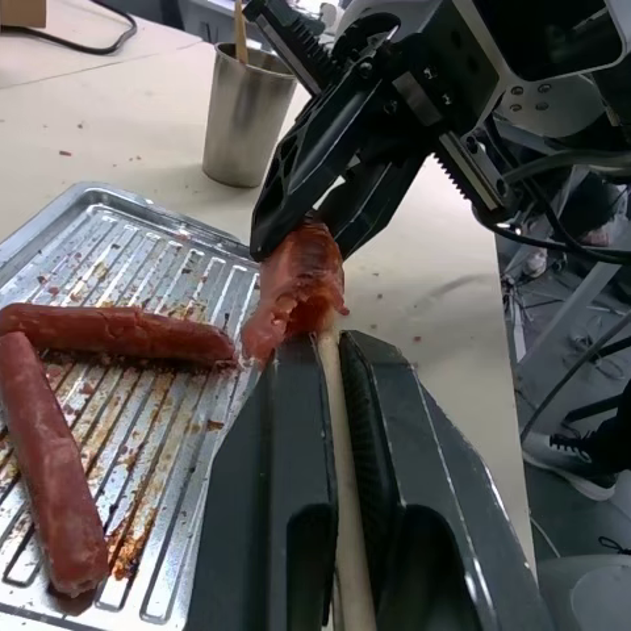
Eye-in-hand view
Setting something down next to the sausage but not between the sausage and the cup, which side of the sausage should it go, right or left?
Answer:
Left.
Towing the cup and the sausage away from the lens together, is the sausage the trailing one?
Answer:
Yes.
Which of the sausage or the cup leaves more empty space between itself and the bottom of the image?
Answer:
The cup.
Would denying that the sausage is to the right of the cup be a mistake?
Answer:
No.
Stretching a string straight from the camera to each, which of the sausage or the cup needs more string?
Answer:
The cup.
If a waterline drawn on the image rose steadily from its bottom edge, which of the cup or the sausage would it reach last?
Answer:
The cup.
